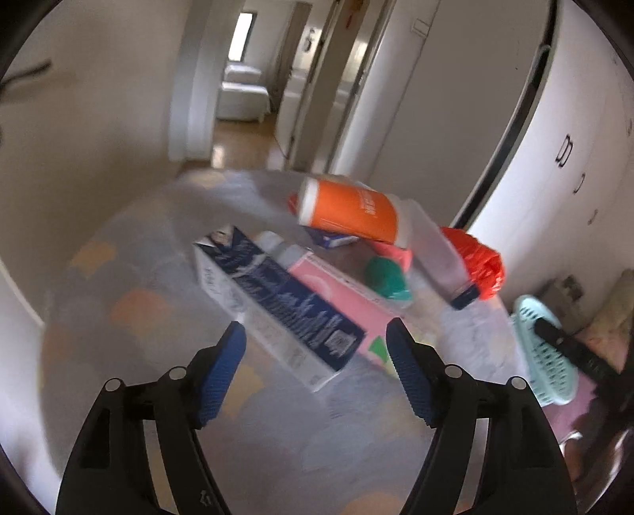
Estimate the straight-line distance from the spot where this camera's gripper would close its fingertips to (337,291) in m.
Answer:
0.057

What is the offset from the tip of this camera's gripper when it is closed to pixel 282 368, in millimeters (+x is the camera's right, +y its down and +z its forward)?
(-26, 45, 40)

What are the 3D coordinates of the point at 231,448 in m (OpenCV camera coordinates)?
(-0.056, 0.122, 0.117)

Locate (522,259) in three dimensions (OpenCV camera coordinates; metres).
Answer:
(1.024, -0.014, 0.897)

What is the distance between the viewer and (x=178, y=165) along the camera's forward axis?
1.790 metres

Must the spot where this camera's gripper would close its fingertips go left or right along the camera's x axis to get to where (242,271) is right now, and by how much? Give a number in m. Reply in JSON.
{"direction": "left", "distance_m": 0.053}

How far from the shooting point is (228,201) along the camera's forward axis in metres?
0.289

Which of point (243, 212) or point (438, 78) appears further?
point (438, 78)

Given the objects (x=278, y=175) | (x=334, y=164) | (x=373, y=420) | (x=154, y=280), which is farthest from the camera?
(x=334, y=164)

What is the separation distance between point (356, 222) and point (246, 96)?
11.581 feet

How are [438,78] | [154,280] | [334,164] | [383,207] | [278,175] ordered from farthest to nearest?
[334,164]
[438,78]
[278,175]
[383,207]
[154,280]

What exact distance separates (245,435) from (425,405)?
124mm

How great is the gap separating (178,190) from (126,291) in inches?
6.61

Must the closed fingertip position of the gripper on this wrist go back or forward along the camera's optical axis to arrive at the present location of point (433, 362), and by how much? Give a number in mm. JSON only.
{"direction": "back", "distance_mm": 54}

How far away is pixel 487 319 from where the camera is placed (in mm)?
274

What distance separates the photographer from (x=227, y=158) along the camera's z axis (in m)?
2.086

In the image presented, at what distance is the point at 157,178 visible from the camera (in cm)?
84.0

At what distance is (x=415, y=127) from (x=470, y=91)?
0.288 metres

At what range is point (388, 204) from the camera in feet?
0.849

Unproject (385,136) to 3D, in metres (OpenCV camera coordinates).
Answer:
(0.302, -0.553, 0.941)

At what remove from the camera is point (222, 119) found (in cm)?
287.2

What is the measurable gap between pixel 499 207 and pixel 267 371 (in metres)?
0.729

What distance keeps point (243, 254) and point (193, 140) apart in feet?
7.224

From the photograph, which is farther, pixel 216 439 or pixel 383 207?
pixel 383 207

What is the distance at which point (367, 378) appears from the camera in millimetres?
183

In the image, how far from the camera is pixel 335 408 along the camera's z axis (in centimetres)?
15.9

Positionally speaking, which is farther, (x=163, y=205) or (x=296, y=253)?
(x=163, y=205)
